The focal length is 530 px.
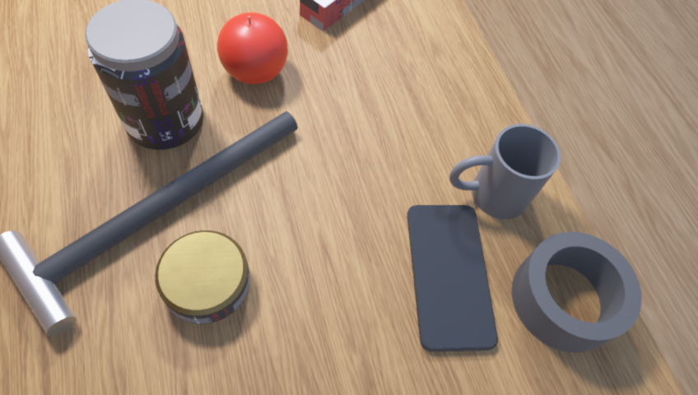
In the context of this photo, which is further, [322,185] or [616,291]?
[322,185]

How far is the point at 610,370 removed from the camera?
0.514m

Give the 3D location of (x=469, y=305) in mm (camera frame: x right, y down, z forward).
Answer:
(119, 107, 527)

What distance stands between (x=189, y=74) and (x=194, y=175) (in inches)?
4.06

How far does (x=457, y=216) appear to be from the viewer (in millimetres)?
574

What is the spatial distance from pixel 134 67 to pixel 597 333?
0.483m

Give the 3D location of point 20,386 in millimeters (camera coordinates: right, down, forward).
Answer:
(-289, 166, 469)

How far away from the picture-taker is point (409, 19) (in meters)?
0.728

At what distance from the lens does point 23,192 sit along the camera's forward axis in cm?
56.0

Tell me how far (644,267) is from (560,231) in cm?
83.8

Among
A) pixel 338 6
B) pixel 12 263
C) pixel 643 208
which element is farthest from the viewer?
pixel 643 208

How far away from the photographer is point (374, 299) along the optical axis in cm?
53.1

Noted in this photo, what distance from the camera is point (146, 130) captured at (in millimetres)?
559

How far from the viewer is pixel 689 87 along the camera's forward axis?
5.124ft

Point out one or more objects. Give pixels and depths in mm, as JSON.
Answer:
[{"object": "can", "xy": [202, 276], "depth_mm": 493}, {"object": "jar", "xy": [146, 72], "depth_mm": 492}, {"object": "hammer", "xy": [122, 227], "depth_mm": 524}]

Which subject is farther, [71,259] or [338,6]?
[338,6]

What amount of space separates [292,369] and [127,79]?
30.8 cm

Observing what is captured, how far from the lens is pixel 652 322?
1.201 meters
